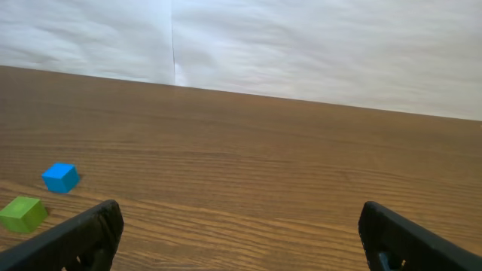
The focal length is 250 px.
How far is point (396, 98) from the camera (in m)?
0.605
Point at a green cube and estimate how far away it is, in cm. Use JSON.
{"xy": [22, 214], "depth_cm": 25.4}
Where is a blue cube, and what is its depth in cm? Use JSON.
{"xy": [61, 178], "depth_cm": 30.6}
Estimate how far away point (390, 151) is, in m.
0.464
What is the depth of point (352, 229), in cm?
30.5
